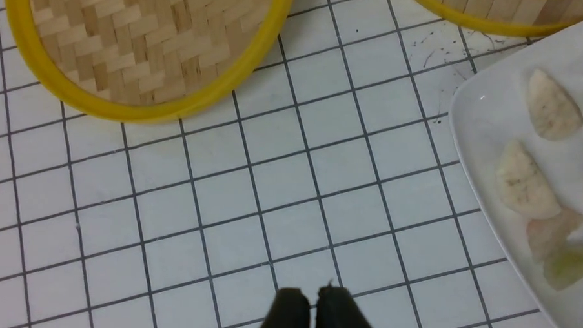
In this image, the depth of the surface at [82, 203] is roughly 46.8 cm.
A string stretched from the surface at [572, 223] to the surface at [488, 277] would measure 6.9 cm.
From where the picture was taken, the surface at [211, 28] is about 46.8 cm away.
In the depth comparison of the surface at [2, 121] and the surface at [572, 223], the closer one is the surface at [572, 223].
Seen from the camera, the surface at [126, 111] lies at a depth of 47.0 cm.
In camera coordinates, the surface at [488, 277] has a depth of 41.8 cm.
